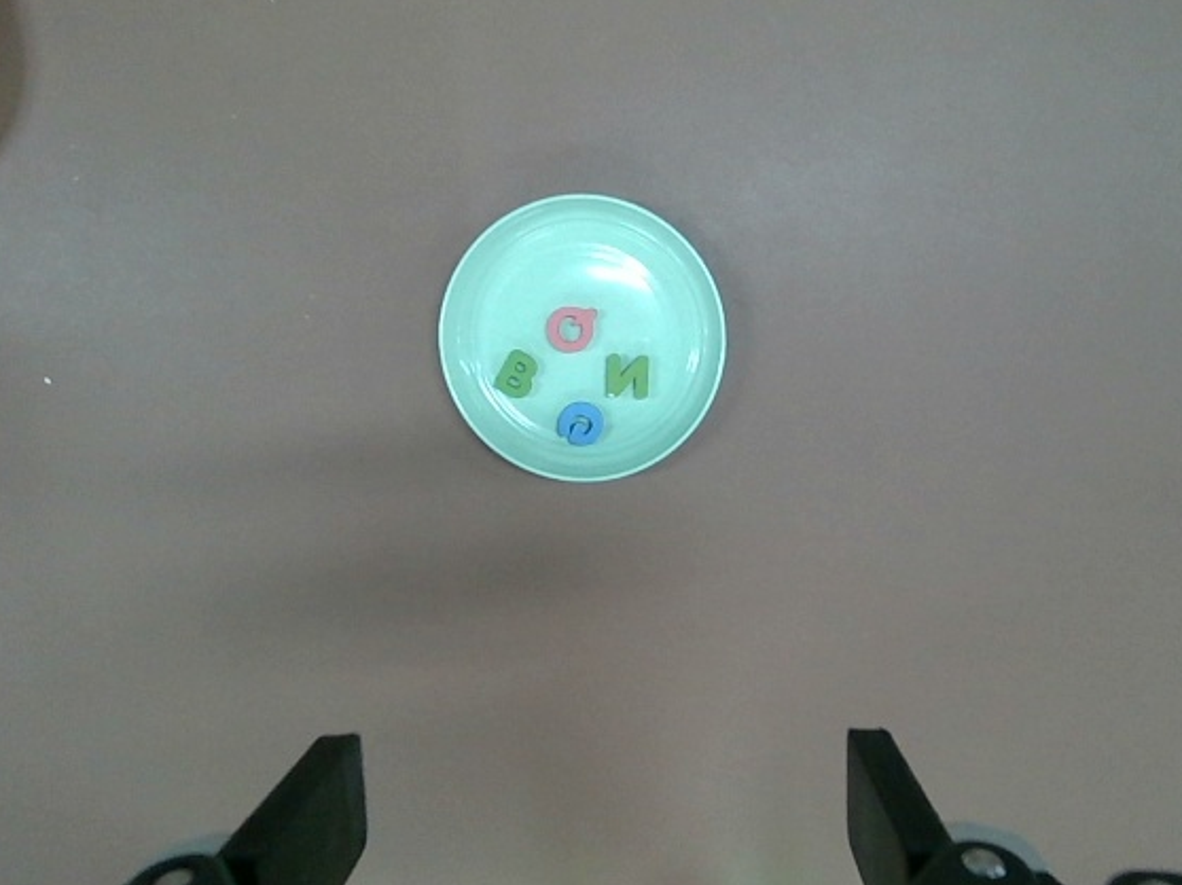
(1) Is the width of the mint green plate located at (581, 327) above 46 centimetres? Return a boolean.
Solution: False
